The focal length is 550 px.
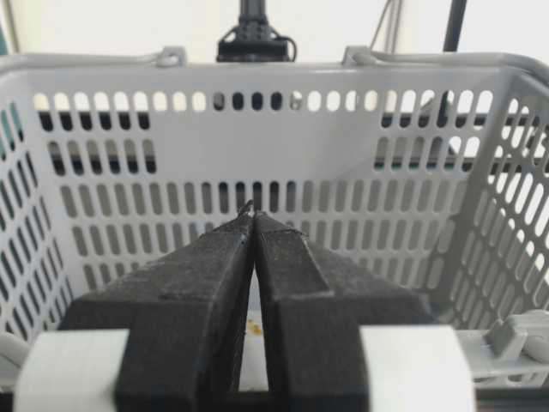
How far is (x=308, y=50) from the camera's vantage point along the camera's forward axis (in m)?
0.994

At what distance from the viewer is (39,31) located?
0.951 m

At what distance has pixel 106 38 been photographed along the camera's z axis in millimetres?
963

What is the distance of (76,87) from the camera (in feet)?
1.285

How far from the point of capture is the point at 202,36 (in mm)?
959

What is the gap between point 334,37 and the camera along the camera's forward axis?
0.984 metres

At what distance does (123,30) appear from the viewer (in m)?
0.955

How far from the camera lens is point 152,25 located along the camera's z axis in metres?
0.949

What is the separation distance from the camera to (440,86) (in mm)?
404

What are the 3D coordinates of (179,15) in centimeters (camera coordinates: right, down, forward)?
(-14.6, -32.3, 93.9)
